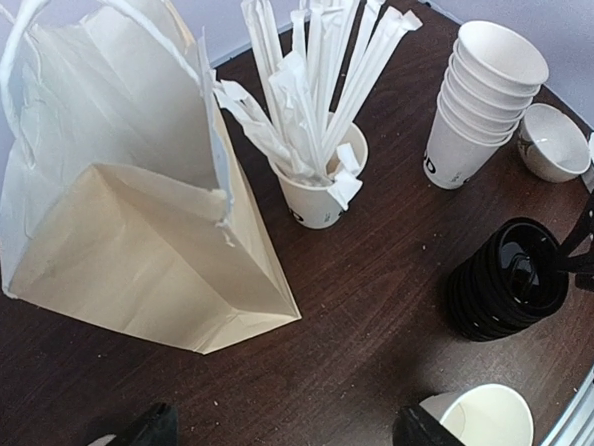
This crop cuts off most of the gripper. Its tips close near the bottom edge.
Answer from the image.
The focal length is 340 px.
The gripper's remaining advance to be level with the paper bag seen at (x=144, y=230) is 7 centimeters.
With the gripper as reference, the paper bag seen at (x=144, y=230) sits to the left.
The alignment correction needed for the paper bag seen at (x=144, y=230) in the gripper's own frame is 6 centimeters left and 4 centimeters up.
